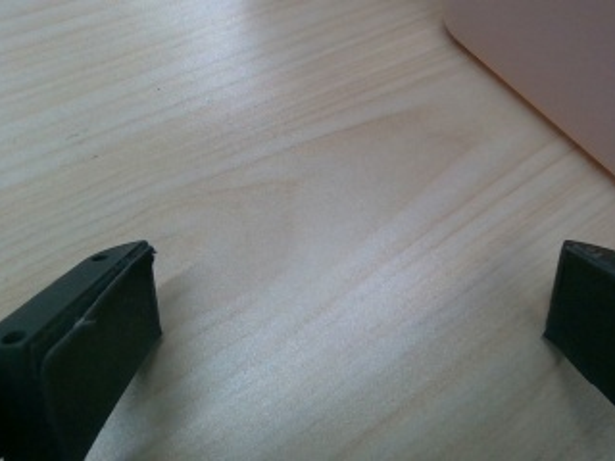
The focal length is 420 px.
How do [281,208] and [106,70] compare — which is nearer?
[281,208]

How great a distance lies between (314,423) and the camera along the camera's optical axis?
89 mm

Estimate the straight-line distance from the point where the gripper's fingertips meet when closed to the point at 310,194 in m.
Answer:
0.020

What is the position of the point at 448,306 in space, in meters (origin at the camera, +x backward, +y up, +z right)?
(-0.101, -0.018, 0.034)

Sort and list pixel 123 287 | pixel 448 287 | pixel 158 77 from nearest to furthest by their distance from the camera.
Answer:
pixel 123 287, pixel 448 287, pixel 158 77

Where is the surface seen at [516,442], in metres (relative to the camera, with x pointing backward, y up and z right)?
(-0.088, -0.045, 0.044)

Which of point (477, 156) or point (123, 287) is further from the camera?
point (477, 156)

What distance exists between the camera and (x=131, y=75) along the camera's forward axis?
13.5cm

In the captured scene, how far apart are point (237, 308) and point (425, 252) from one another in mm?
50

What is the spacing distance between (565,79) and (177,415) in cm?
12.9

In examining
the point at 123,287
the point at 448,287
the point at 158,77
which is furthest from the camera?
the point at 158,77

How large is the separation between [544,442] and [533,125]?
0.291ft

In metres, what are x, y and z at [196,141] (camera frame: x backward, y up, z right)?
(-0.123, 0.026, -0.033)

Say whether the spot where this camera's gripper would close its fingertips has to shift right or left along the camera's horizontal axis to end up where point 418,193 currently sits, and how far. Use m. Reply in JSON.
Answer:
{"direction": "right", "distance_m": 0.020}

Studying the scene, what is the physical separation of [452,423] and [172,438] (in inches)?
2.36

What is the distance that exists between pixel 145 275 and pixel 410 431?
0.064 meters

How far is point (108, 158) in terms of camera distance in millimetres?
120

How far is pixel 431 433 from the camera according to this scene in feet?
0.290

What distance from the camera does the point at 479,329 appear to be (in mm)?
98

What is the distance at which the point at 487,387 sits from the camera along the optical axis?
9.3 centimetres

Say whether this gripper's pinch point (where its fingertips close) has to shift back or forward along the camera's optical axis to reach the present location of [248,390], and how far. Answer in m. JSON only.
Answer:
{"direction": "back", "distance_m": 0.021}

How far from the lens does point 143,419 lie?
8.9 cm

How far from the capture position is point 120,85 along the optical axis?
133 mm

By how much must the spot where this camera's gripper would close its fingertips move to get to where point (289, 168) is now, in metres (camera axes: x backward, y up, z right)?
(-0.005, 0.025, -0.016)

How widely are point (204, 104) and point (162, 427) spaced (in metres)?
0.091

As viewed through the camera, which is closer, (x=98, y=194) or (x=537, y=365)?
(x=537, y=365)

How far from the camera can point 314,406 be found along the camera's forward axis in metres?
0.091
